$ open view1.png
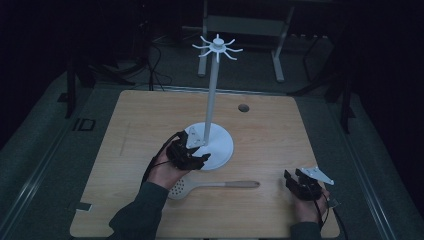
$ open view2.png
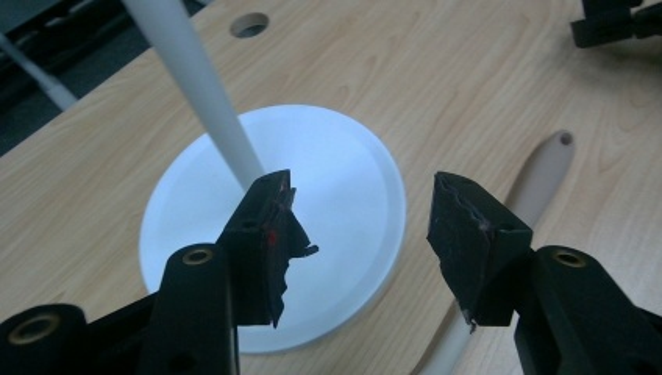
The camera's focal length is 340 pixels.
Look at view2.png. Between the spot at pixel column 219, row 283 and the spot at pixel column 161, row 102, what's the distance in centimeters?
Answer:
35.3
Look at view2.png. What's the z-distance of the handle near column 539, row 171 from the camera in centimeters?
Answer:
25.6
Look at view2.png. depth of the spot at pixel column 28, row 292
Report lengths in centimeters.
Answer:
26.8
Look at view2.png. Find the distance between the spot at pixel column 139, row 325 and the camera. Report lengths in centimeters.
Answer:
6.6
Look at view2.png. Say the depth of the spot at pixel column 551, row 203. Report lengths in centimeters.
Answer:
24.6
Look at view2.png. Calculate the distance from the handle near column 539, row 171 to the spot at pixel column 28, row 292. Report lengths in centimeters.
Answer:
41.1
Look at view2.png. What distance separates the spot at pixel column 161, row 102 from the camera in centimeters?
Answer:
35.9
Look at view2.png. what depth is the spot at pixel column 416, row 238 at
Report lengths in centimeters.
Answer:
24.7
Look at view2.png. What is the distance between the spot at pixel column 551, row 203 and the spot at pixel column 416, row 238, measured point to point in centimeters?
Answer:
10.2
